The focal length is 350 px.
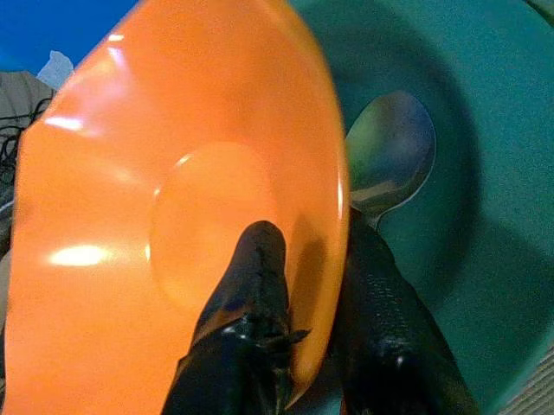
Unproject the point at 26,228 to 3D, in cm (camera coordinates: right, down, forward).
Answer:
(-13.5, 1.3, 18.7)

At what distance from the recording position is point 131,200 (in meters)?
0.194

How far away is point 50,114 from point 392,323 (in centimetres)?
20.3

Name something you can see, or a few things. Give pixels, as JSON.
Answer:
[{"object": "spoon", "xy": [388, 155]}]

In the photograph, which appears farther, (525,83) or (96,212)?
(96,212)

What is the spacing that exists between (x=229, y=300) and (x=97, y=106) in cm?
16.2

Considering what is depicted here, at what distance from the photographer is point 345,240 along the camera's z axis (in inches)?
2.89

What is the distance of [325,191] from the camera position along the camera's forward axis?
80 mm

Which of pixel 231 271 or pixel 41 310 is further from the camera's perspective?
pixel 41 310

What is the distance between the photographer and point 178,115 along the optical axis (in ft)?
0.564

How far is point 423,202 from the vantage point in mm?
105

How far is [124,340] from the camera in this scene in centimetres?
17.2

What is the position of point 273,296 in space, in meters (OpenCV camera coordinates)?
(-0.001, 0.018, 0.068)

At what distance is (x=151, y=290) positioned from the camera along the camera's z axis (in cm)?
18.0

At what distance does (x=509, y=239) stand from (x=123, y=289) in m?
0.173

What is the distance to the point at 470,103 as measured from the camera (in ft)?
0.302

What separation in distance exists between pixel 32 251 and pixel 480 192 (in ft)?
0.687

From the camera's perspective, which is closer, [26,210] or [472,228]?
[472,228]
